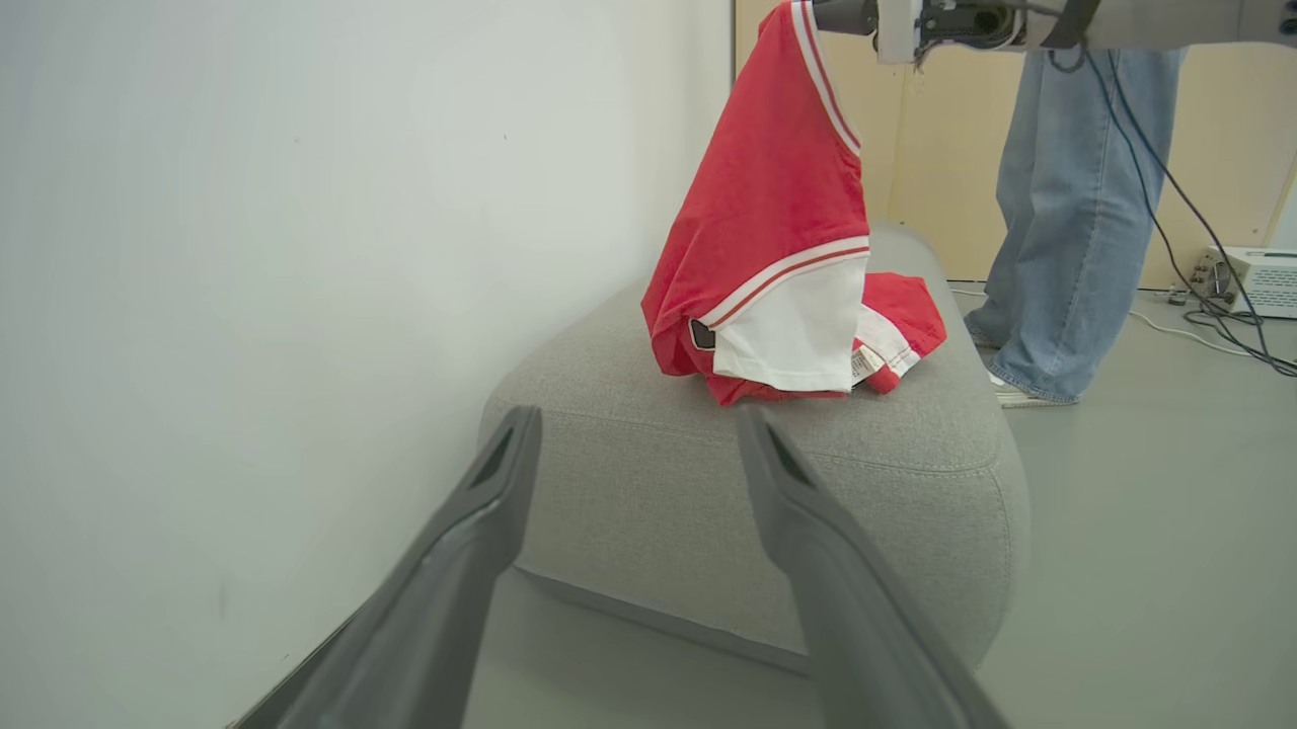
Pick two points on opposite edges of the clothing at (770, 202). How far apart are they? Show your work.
Actual size ≈ 14.2 cm
Endpoints: (687, 194), (866, 213)
Apparent size = √((866 - 687)² + (213 - 194)²) = 180 px
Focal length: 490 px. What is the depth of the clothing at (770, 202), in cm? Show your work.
Depth = focal length × actual size / apparent size = 490 × 14.2 / 180 = 38.7 cm
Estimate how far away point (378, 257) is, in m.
0.638
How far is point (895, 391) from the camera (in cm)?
47.1
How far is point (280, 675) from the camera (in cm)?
58.8
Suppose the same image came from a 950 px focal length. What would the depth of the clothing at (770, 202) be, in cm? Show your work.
Depth = focal length × actual size / apparent size = 950 × 14.2 / 180 = 74.9 cm
